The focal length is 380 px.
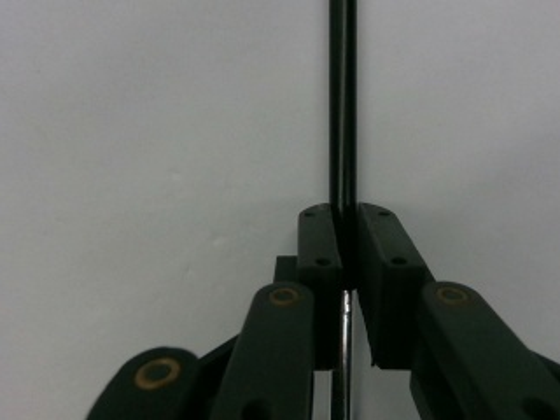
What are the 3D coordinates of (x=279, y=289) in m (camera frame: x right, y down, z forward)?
(0.000, 0.014, 0.068)

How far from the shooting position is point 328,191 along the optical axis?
0.104 m

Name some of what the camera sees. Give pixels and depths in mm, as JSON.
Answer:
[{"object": "thin black pen", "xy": [342, 105], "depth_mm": 103}]

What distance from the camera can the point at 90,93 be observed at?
0.370 ft

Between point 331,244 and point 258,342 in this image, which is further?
point 331,244

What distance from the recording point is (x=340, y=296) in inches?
2.82

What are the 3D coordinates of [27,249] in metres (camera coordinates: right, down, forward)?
(-0.074, 0.012, 0.118)

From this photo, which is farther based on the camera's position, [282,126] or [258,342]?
[282,126]

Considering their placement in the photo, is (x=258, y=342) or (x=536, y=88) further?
(x=536, y=88)

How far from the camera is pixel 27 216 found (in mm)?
117

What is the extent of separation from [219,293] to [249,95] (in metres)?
0.058

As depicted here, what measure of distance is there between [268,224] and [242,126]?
0.095 feet

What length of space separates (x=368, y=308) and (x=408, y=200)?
0.040 m

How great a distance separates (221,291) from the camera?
4.45 inches

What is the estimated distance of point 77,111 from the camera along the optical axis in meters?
0.113

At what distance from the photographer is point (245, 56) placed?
0.353 ft

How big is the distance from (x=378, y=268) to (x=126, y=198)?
7.8 centimetres

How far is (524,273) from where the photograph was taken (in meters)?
0.104
